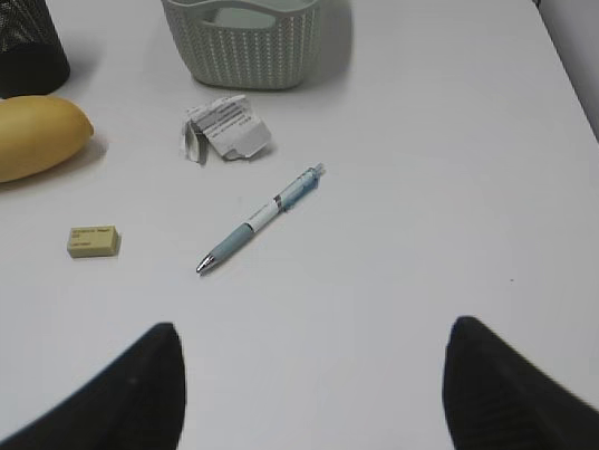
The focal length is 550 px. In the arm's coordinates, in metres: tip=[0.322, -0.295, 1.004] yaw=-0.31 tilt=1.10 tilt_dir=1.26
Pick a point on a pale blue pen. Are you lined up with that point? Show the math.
Pale blue pen: pixel (307, 181)
Going straight down, the gripper lands: below the picture
Error right in the picture ~ -0.004 m
Error up in the picture ~ 0.269 m
Picture right, in the arm's axes = (cos(yaw), sin(yaw)) = (cos(-0.31), sin(-0.31)) = (0.952, -0.305)
Picture up, in the arm's axes = (-sin(yaw), cos(yaw)) = (0.305, 0.952)
Move = error right * picture right + error up * picture up = -0.004 * (0.952, -0.305) + 0.269 * (0.305, 0.952) = (0.078, 0.257) m
Target = tip + move = (0.322, -0.295) + (0.078, 0.257) = (0.400, -0.038) m
Length of the move = sqrt(0.078**2 + 0.257**2) = 0.269 m
Lined up (within 0.02 m)? 0.269 >= 0.02, so no
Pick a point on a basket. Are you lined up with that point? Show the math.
Basket: pixel (235, 44)
Going straight down, the gripper lands: below the picture
Error right in the picture ~ -0.065 m
Error up in the picture ~ 0.386 m
Picture right, in the arm's axes = (cos(yaw), sin(yaw)) = (cos(-0.31), sin(-0.31)) = (0.952, -0.305)
Picture up, in the arm's axes = (-sin(yaw), cos(yaw)) = (0.305, 0.952)
Move = error right * picture right + error up * picture up = -0.065 * (0.952, -0.305) + 0.386 * (0.305, 0.952) = (0.056, 0.387) m
Target = tip + move = (0.322, -0.295) + (0.056, 0.387) = (0.378, 0.092) m
Length of the move = sqrt(0.056**2 + 0.387**2) = 0.391 m
Lined up (within 0.02 m)? 0.391 >= 0.02, so no
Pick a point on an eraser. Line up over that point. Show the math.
Eraser: pixel (87, 240)
Going straight down, the gripper lands: below the picture
Error right in the picture ~ -0.165 m
Error up in the picture ~ 0.204 m
Picture right, in the arm's axes = (cos(yaw), sin(yaw)) = (cos(-0.31), sin(-0.31)) = (0.952, -0.305)
Picture up, in the arm's axes = (-sin(yaw), cos(yaw)) = (0.305, 0.952)
Move = error right * picture right + error up * picture up = -0.165 * (0.952, -0.305) + 0.204 * (0.305, 0.952) = (-0.095, 0.245) m
Target = tip + move = (0.322, -0.295) + (-0.095, 0.245) = (0.227, -0.050) m
Length of the move = sqrt((-0.095)**2 + 0.245**2) = 0.263 m
Lined up before moving (within 0.02 m)? 0.263 >= 0.02, so no
